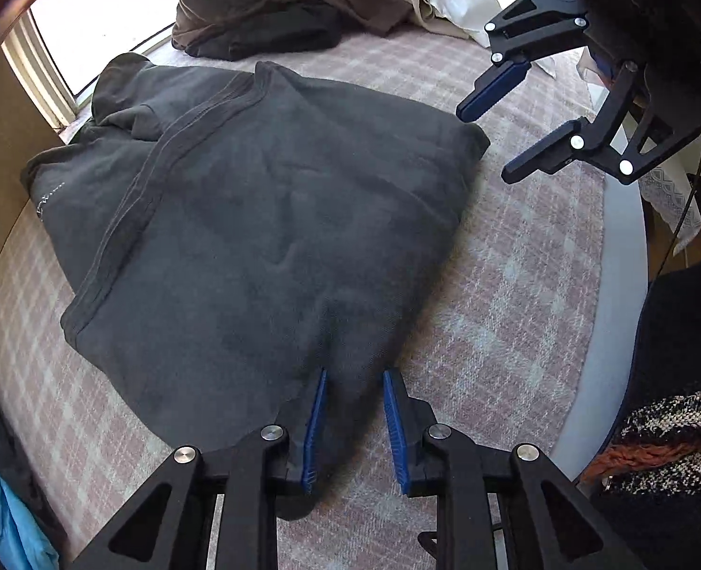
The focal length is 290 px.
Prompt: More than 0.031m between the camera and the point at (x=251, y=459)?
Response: yes

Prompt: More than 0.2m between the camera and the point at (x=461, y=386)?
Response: no

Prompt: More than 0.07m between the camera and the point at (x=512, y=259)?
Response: yes

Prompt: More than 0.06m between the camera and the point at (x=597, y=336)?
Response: yes

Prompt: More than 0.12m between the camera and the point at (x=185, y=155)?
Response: yes

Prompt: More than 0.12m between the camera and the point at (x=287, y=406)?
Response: no

